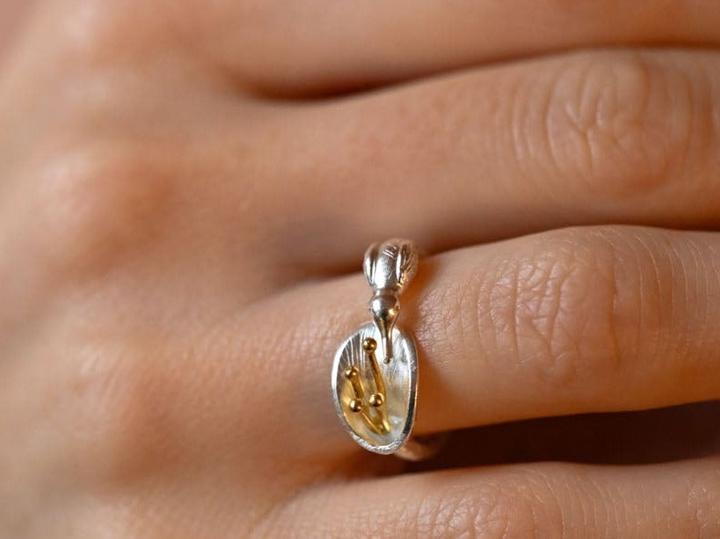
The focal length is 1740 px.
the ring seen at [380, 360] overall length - 20 mm.
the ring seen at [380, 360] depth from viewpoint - 162 mm.
